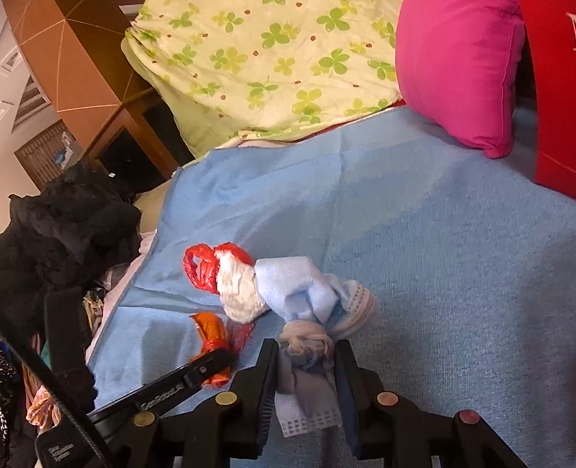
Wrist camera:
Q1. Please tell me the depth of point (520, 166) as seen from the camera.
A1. 8.9 in.

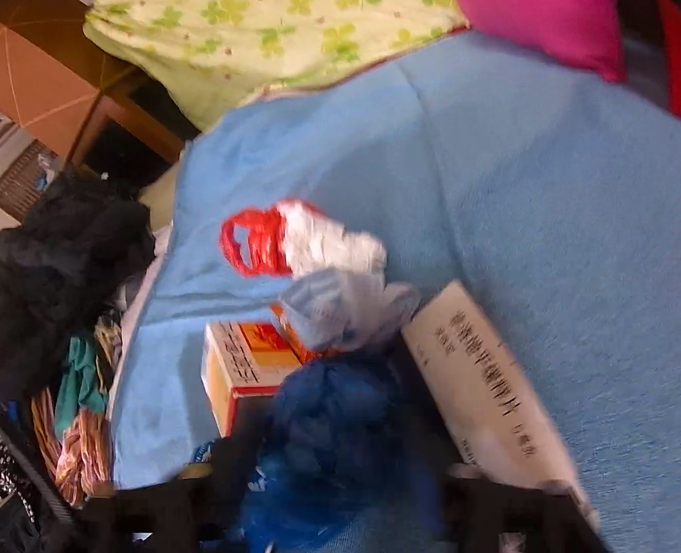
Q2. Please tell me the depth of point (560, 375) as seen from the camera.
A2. 4.1 in.

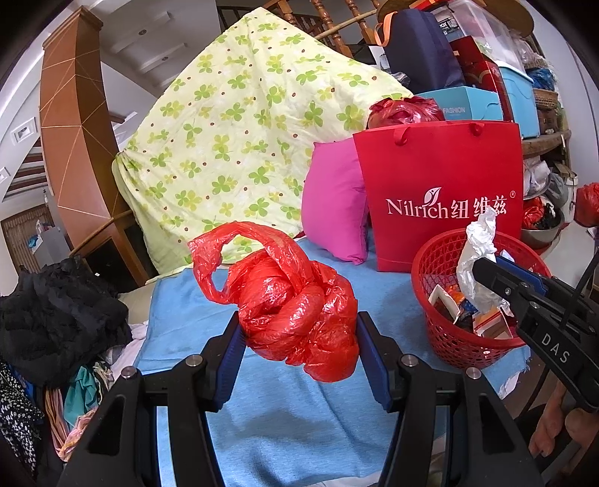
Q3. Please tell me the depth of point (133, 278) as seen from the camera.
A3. 39.2 in.

